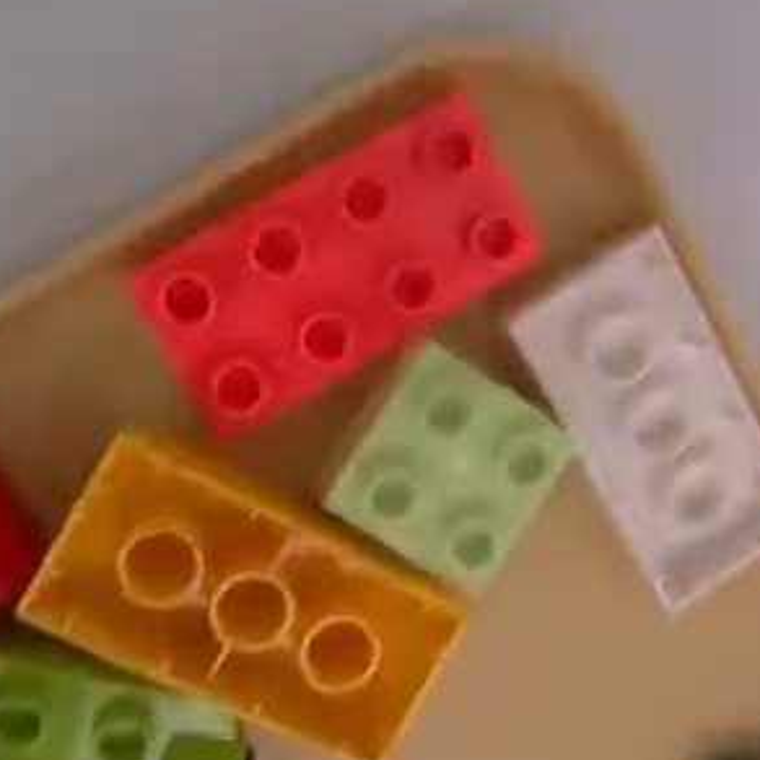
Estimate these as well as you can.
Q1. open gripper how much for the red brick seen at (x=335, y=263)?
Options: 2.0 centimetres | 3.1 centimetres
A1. 3.1 centimetres

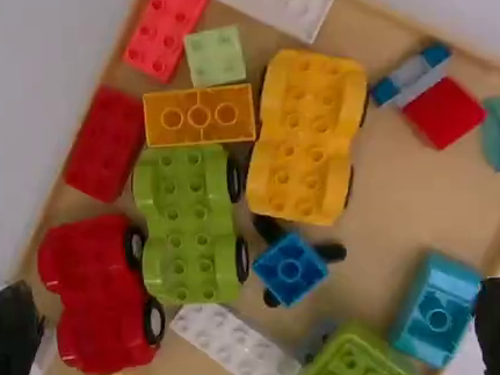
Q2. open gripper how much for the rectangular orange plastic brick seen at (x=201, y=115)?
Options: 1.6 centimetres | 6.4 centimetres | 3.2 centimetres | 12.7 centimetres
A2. 3.2 centimetres

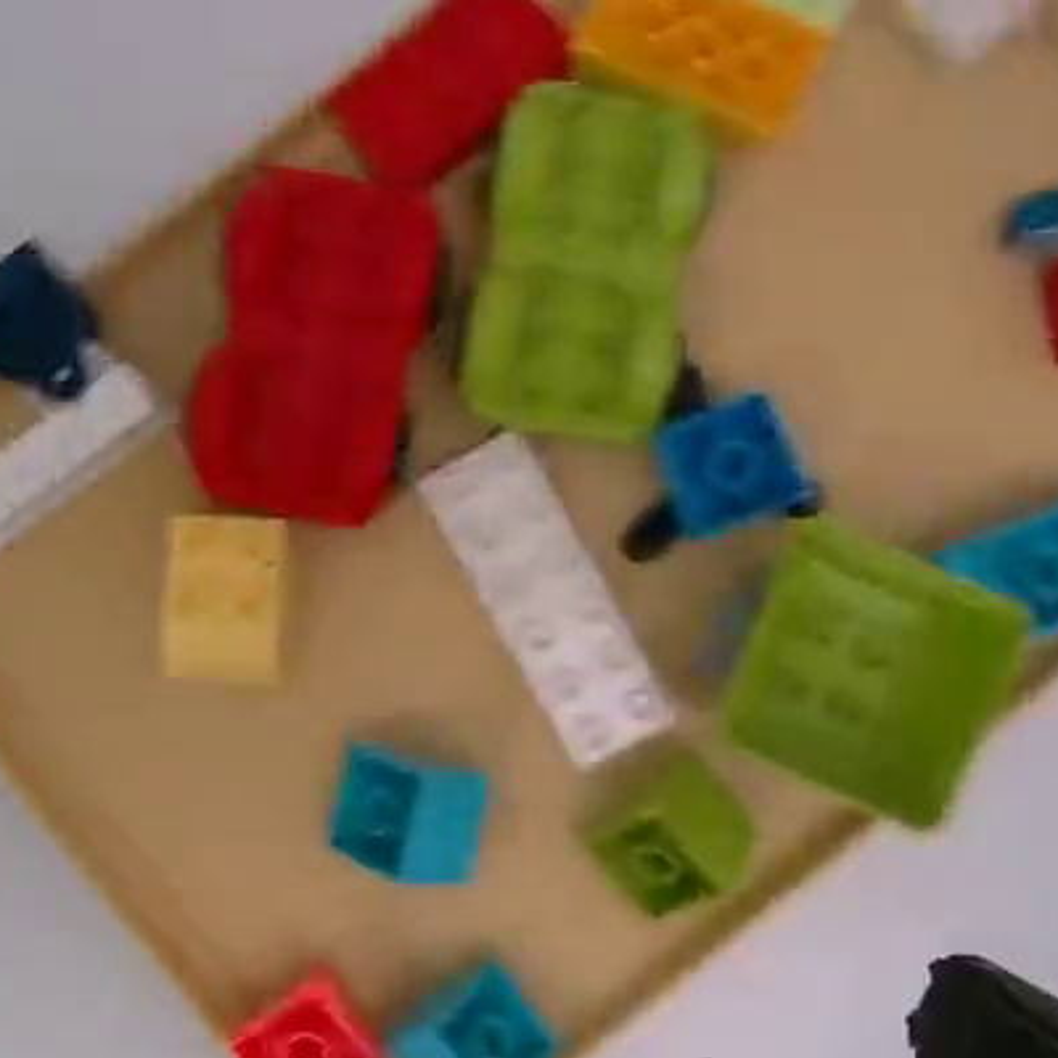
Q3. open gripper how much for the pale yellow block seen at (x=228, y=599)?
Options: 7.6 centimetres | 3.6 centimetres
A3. 3.6 centimetres

